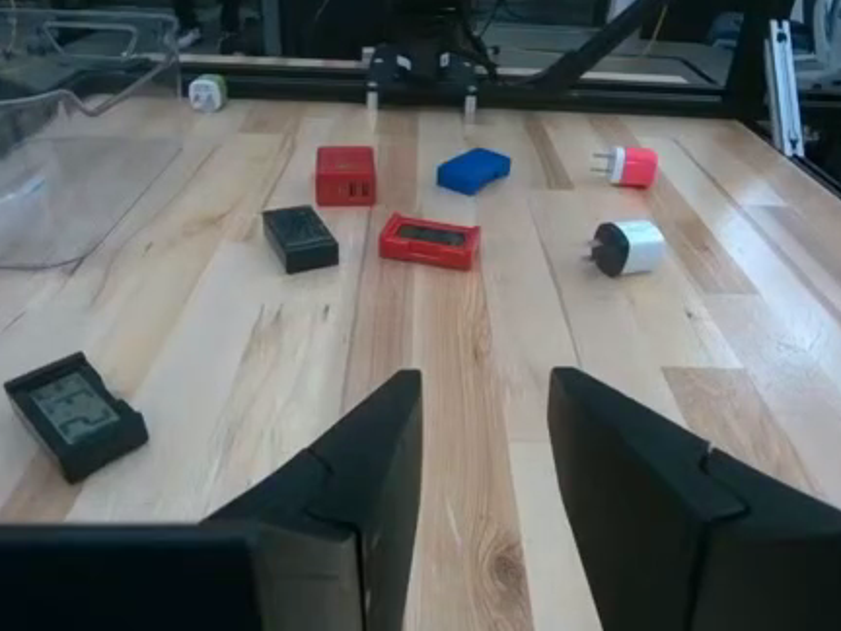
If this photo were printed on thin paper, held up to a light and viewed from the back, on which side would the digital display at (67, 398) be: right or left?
Right.
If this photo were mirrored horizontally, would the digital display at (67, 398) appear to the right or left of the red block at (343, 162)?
Right.
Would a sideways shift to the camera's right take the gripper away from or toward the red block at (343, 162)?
Away from.
